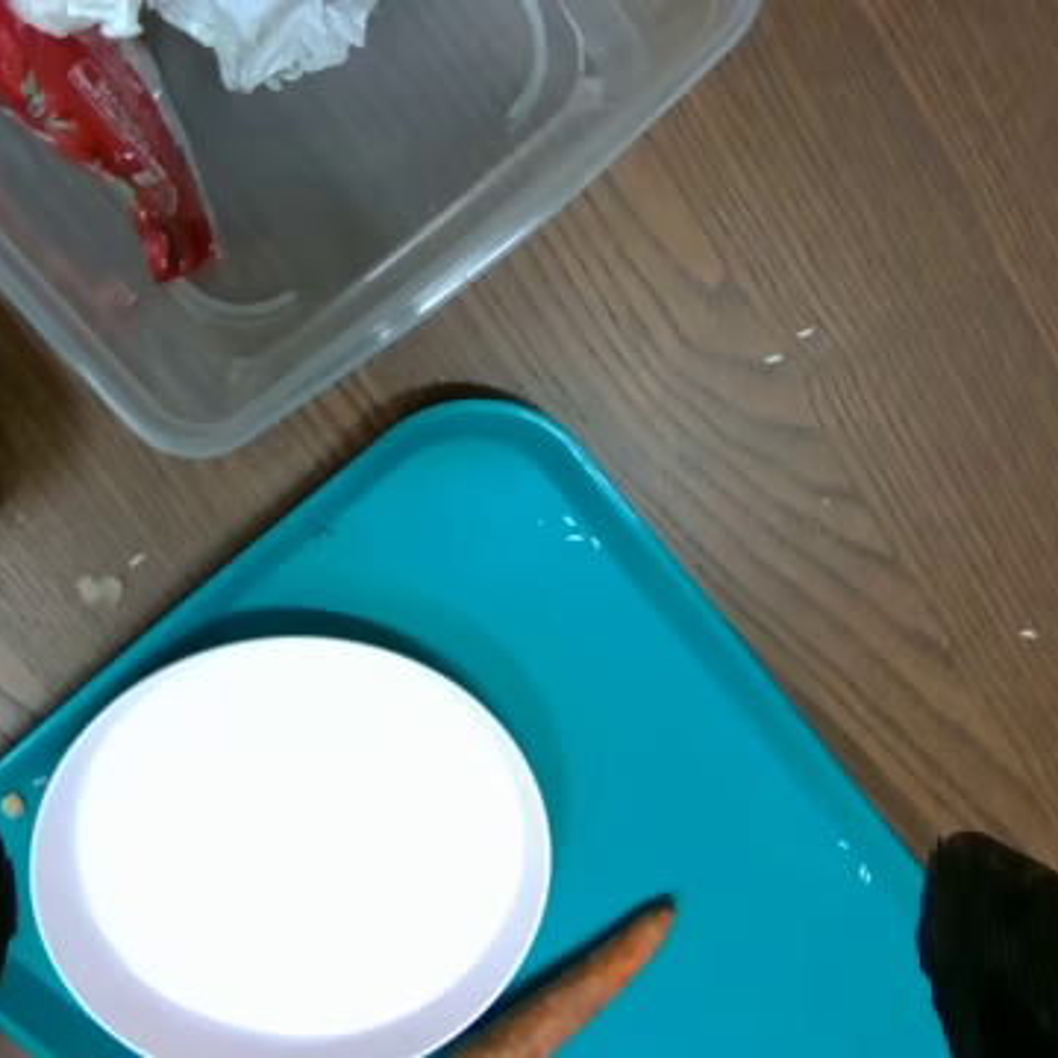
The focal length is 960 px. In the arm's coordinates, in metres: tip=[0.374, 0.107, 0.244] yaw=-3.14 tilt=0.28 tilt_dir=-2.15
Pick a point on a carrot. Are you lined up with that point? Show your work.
Carrot: pixel (556, 1012)
Spot straight below the gripper: (360, 474)
Offset right in the image ≈ 0.074 m
Offset up in the image ≈ -0.216 m
Image right, in the arm's axes = (cos(yaw), sin(yaw)) = (cos(-3.14), sin(-3.14)) = (-1.000, -0.002)
Image up, in the arm's axes = (-sin(yaw), cos(yaw)) = (0.002, -1.000)
Move = offset right × image right + offset up × image up = 0.074 × (-1.000, -0.002) + (-0.216) × (0.002, -1.000) = (-0.074, 0.216) m
Target = tip + move = (0.374, 0.107) + (-0.074, 0.216) = (0.300, 0.323) m
Length of the move = √((-0.074)² + 0.216²) = 0.228 m
Lined up (within 0.02 m)? 0.228 ≥ 0.02, so no
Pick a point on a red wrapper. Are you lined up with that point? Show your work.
Red wrapper: pixel (66, 83)
Spot straight below the gripper: (360, 474)
Offset right in the image ≈ -0.082 m
Offset up in the image ≈ 0.116 m
Image right, in the arm's axes = (cos(yaw), sin(yaw)) = (cos(-3.14), sin(-3.14)) = (-1.000, -0.002)
Image up, in the arm's axes = (-sin(yaw), cos(yaw)) = (0.002, -1.000)
Move = offset right × image right + offset up × image up = -0.082 × (-1.000, -0.002) + 0.116 × (0.002, -1.000) = (0.082, -0.116) m
Target = tip + move = (0.374, 0.107) + (0.082, -0.116) = (0.456, -0.009) m
Length of the move = √(0.082² + (-0.116)²) = 0.142 m
Lined up (within 0.02 m)? 0.142 ≥ 0.02, so no
